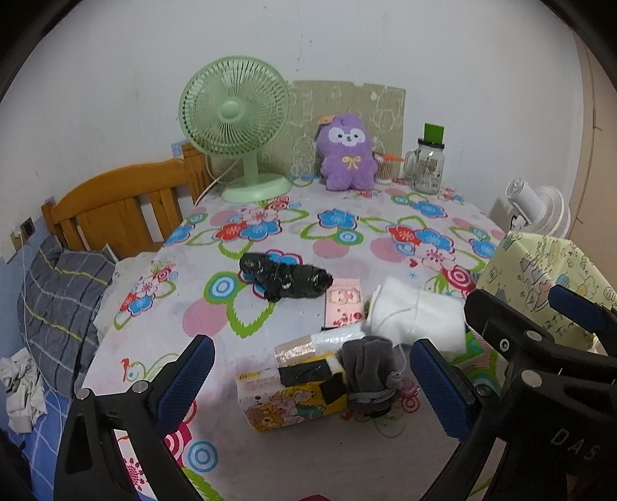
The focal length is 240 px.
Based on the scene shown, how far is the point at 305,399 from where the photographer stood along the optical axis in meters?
0.141

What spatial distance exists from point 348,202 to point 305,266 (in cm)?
27.1

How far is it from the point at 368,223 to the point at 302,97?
1.346ft

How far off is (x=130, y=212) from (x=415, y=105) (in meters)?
0.973

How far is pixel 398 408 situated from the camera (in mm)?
161

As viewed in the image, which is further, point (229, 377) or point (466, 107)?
point (466, 107)

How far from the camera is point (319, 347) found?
0.193 meters

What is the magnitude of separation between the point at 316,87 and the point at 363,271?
52.4cm

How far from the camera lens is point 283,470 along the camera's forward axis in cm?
12.5

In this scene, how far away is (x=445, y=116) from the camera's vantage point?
525 mm

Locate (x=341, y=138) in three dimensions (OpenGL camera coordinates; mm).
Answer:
(74, 312, -503)

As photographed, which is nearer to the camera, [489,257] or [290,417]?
[290,417]

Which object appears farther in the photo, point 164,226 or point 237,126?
point 164,226

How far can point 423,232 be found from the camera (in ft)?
1.262

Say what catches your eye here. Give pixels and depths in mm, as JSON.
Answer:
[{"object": "floral tablecloth", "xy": [270, 231], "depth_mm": 390}, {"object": "cartoon box", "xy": [293, 397], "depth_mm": 138}]

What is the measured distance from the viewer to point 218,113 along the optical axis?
0.335 metres

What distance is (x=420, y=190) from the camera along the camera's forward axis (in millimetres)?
544

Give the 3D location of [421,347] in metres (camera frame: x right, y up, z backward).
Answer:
(0.051, -0.036, -0.097)
